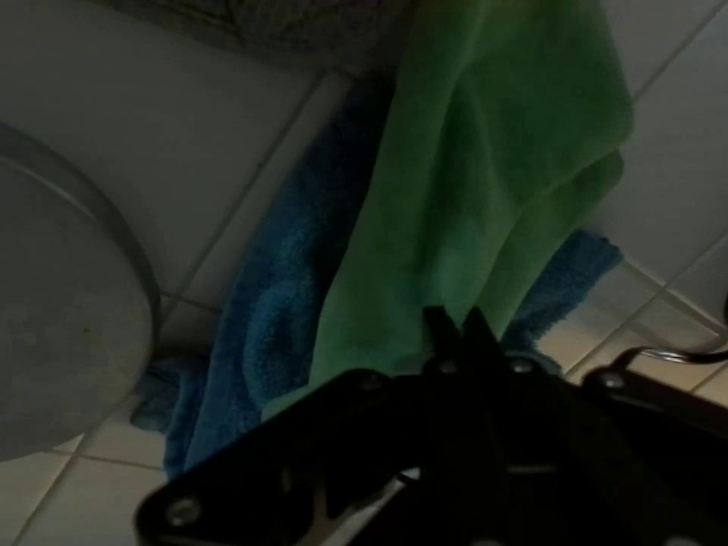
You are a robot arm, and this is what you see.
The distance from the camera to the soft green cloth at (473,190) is 17 centimetres.
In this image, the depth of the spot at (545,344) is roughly 31 centimetres.
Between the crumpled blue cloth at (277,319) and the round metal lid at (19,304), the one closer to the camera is the round metal lid.
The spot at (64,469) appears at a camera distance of 27 centimetres.
